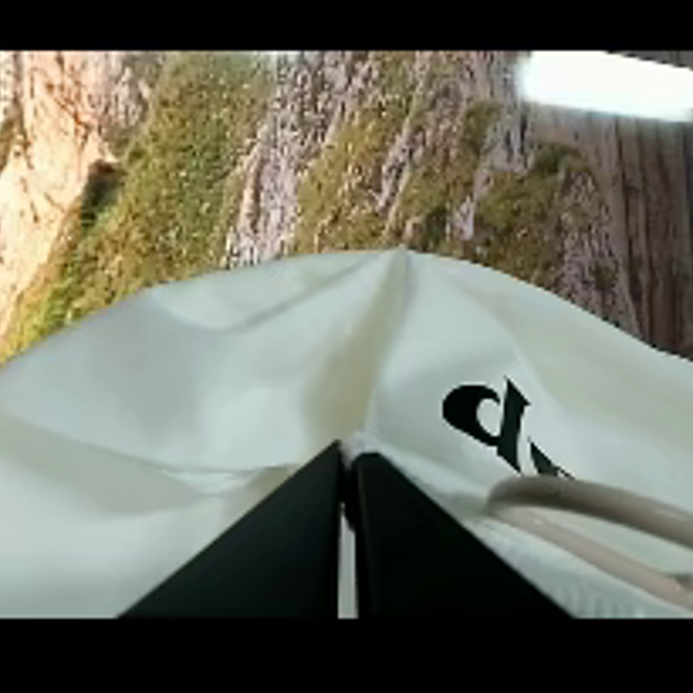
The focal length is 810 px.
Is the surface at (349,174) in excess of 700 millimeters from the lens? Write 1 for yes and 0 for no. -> 0
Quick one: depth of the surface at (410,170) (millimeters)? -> 354 millimeters
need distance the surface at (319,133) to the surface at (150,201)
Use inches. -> 3 inches
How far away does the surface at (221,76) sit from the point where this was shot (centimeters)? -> 31 centimeters
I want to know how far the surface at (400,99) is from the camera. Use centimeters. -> 35 centimeters
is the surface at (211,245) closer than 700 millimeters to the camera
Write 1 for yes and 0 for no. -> 1
